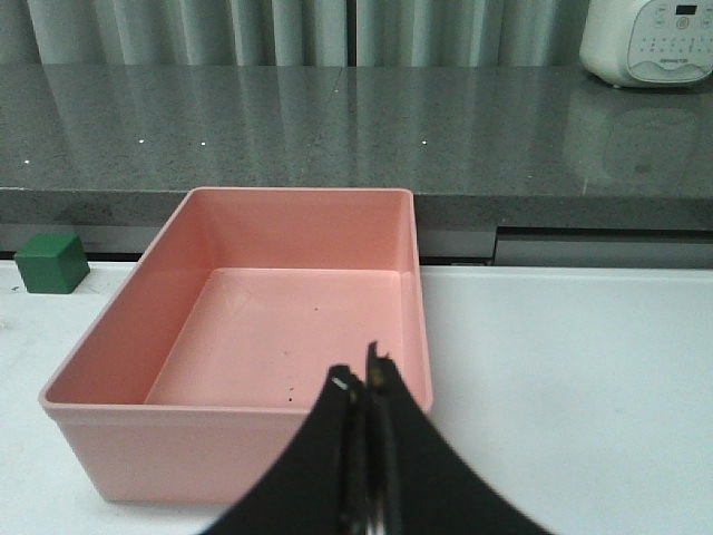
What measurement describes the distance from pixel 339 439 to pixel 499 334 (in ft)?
1.570

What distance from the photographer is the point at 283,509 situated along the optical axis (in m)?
0.066

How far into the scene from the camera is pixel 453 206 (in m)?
0.607

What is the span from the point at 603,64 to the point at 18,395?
960mm

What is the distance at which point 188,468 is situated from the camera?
1.176 feet

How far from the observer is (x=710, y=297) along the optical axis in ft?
1.915

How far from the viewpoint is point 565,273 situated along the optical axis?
0.626m

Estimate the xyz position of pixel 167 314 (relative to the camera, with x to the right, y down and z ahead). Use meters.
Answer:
(-0.172, 0.056, 0.513)

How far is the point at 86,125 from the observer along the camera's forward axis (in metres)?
0.806

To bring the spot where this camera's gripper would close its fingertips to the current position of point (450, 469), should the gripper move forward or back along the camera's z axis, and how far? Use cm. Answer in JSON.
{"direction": "back", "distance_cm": 4.2}

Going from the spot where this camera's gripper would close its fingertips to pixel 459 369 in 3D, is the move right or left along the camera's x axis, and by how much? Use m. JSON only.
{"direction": "right", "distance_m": 0.093}

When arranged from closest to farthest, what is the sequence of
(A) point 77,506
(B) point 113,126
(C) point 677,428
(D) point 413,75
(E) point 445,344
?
1. (A) point 77,506
2. (C) point 677,428
3. (E) point 445,344
4. (B) point 113,126
5. (D) point 413,75

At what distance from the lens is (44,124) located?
0.812m

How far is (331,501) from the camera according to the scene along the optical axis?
2.67 inches

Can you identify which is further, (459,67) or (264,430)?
(459,67)

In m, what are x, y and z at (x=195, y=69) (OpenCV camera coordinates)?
(-0.312, -0.366, 1.093)

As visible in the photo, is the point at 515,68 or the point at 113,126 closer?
the point at 113,126

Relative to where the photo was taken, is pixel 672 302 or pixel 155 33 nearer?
pixel 672 302

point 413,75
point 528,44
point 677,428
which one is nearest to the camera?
point 677,428

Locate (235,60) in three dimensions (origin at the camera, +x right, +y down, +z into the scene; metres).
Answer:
(-0.254, -0.420, 1.196)

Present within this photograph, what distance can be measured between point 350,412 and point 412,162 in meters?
0.610

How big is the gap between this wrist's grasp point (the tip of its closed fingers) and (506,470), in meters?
0.334

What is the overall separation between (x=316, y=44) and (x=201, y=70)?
0.250 metres

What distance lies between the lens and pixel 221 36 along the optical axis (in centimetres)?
116.9

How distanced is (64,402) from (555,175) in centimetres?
53.9

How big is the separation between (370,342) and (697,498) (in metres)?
0.276

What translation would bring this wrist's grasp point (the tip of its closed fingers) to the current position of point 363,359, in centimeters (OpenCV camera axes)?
(0.7, 6.5, 39.0)
